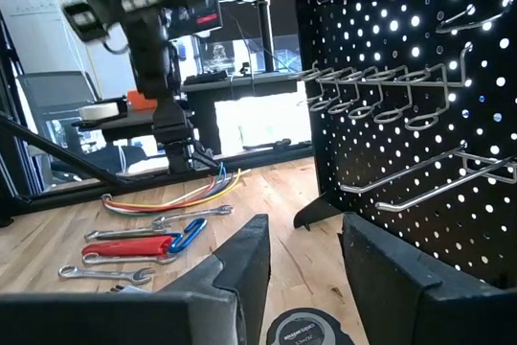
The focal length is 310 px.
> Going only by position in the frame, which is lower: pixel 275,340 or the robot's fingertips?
pixel 275,340
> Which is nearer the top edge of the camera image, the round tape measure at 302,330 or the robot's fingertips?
the robot's fingertips
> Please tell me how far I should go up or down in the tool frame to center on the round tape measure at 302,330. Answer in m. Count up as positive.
-0.153
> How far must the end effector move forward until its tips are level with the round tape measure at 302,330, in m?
0.097
